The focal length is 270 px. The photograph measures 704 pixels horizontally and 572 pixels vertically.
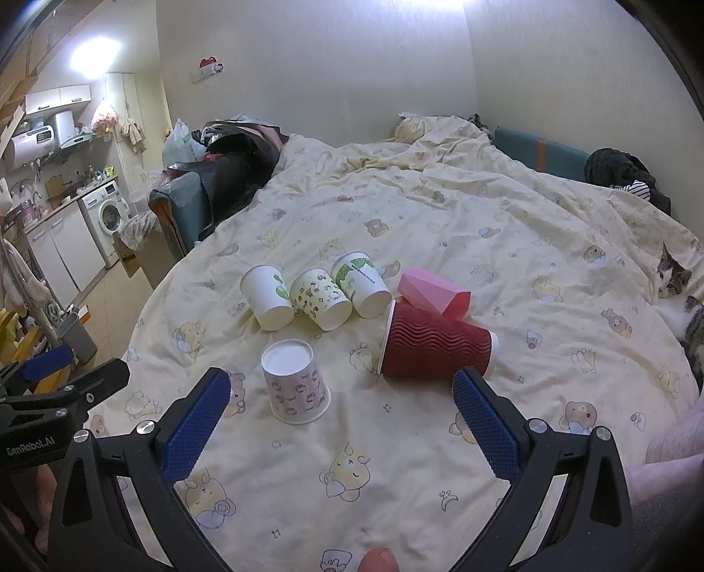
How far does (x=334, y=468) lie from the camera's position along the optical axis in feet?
0.702

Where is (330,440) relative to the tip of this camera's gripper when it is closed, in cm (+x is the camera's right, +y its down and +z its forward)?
(-1.2, 11.3, 11.6)

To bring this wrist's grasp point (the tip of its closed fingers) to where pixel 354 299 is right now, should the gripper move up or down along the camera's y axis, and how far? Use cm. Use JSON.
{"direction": "up", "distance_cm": 2.6}

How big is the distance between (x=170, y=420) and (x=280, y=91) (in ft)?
5.949

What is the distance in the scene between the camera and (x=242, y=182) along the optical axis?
0.983 m

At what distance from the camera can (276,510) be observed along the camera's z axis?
18.3cm

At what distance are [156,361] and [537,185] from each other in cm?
105.1

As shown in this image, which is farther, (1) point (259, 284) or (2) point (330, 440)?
(1) point (259, 284)

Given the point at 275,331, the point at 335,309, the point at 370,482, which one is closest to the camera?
the point at 370,482

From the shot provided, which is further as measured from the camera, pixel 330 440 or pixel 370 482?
pixel 330 440

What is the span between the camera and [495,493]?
0.163 meters

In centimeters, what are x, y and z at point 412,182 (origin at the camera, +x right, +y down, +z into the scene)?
(25.6, -39.4, 89.1)

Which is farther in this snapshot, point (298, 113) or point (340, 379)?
point (298, 113)

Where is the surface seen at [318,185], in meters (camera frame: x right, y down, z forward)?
(-0.076, -0.369, 0.879)

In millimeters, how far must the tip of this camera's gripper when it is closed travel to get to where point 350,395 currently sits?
177

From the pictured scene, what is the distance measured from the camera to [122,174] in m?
1.988

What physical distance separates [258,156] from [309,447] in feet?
4.036

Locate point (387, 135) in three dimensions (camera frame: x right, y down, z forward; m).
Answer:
(0.301, -1.000, 1.500)

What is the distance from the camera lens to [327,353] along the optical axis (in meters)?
0.348

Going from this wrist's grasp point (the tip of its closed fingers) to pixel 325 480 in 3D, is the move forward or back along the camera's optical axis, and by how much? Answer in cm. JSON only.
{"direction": "forward", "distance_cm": 8.0}

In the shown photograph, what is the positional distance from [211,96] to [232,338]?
1731mm

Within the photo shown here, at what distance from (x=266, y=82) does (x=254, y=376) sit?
172.8 centimetres

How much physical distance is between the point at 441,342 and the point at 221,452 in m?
0.260

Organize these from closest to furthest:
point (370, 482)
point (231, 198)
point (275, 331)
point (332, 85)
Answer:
point (370, 482) → point (275, 331) → point (231, 198) → point (332, 85)

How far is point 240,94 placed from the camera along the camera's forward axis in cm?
128.7

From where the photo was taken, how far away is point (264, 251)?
564 millimetres

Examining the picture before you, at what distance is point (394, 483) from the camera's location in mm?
196
